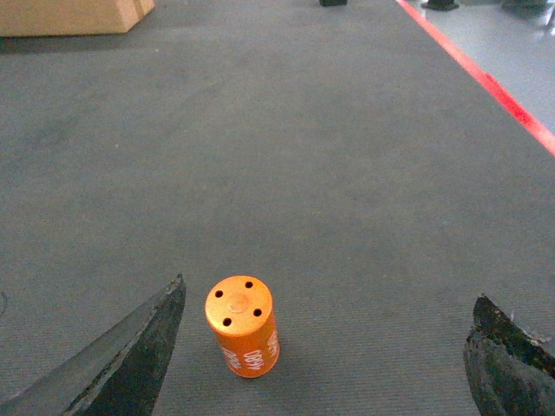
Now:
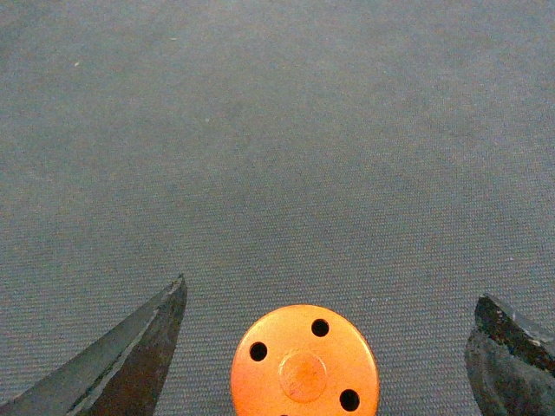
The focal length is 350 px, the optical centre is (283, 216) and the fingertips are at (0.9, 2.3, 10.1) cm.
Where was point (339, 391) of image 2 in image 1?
[253, 309]
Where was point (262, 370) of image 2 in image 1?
[219, 301]
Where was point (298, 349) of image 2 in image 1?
[238, 292]
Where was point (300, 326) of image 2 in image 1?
[239, 284]
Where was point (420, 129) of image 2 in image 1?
[342, 197]
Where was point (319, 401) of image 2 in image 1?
[244, 312]
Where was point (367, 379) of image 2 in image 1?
[267, 304]
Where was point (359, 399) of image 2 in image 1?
[261, 312]
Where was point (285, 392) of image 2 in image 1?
[229, 309]
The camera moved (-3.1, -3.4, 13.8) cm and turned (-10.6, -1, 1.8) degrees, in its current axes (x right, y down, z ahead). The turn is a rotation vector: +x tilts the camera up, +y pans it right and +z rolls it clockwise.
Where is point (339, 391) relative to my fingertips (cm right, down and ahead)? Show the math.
Same point in image 1: (253, 309)
Lens distortion: small
Corrected for the turn = (253, 309) rotated by (10.6, 1, -1.8) degrees = (262, 243)
Disparity in y = 243 - 391 = -148 px
Pixels from centre = 243 - 216 = 27 px
Depth = (focal length * move down - pixels from centre * move ahead) / disparity = (350 * (-3.4) - 27 * 13.8) / (-148) = (-1190 - 372.6) / (-148) = -1562.6 / (-148) = 10.6 cm
Right of the camera = (x - centre x) * depth / focal length = (339 - 283) * 10.6 / 350 = 1.7 cm
Down from the camera = (y - centre y) * depth / focal length = (391 - 216) * 10.6 / 350 = 5.3 cm
Offset = (right, down, depth) - fingertips = (1.7, 5.3, 10.6) - (0.9, 2.3, 10.1) = (0.8, 3.0, 0.5) cm
Between the fingers? no
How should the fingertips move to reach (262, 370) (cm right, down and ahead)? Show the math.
Same point in image 1: (219, 301)
Lens distortion: small
Corrected for the turn = (219, 301) rotated by (10.6, 1, -1.8) degrees = (229, 236)
Disparity in y = 236 - 370 = -134 px
Pixels from centre = 236 - 216 = 20 px
Depth = (focal length * move down - pixels from centre * move ahead) / disparity = (350 * (-3.4) - 20 * 13.8) / (-134) = (-1190 - 276) / (-134) = -1466 / (-134) = 10.9 cm
Right of the camera = (x - centre x) * depth / focal length = (262 - 283) * 10.9 / 350 = -0.7 cm
Down from the camera = (y - centre y) * depth / focal length = (370 - 216) * 10.9 / 350 = 4.8 cm
Offset = (right, down, depth) - fingertips = (-0.7, 4.8, 10.9) - (0.9, 2.3, 10.1) = (-1.6, 2.5, 0.8) cm
Between the fingers? no
